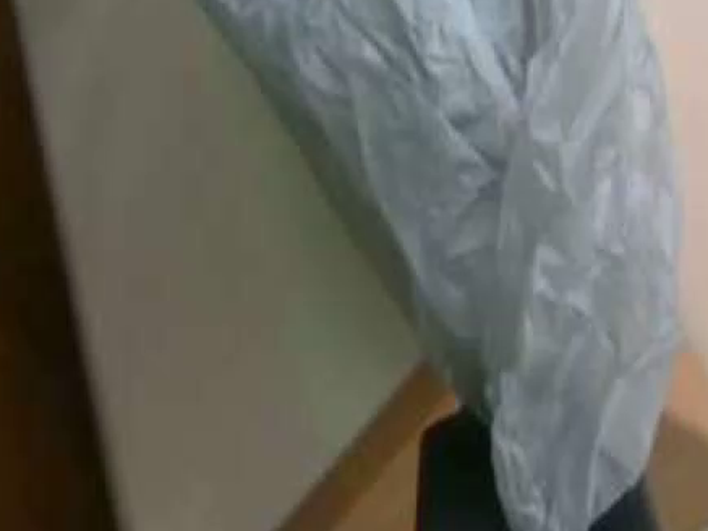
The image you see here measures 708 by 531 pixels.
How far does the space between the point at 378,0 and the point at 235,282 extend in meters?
0.175

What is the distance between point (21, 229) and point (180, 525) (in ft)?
1.343

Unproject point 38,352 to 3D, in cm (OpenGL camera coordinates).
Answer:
(-23.6, -5.0, -63.0)

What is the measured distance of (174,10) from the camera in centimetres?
34.3

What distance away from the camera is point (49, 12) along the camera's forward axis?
16.83 inches

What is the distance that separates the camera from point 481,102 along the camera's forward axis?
11.8cm

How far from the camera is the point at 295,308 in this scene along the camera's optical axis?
0.878 feet

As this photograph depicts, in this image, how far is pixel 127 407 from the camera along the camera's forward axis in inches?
12.80

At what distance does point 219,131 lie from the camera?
310mm

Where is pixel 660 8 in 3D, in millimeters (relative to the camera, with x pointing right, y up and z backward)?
(224, 141, -559)

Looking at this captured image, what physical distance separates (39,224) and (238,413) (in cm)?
42.3

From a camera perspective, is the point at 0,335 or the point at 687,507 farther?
the point at 0,335

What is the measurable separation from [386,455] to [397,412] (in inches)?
0.62

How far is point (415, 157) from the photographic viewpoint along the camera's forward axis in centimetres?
12.1

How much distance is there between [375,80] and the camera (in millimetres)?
125

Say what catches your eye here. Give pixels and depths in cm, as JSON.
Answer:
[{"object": "garbage bag", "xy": [457, 91], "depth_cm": 12.0}]

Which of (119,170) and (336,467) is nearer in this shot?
(336,467)

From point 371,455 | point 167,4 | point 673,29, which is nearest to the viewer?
point 371,455
